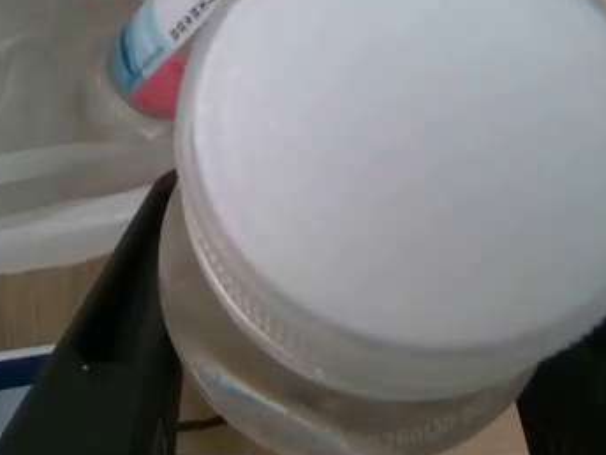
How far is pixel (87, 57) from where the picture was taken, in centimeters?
33.6 centimeters
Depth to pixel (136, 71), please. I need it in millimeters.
286 millimeters
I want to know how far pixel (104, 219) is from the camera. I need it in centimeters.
21.2 centimeters
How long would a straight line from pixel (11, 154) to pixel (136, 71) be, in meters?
0.080 meters
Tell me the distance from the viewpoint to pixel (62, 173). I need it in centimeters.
30.8 centimeters
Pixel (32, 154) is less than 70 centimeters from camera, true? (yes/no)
yes
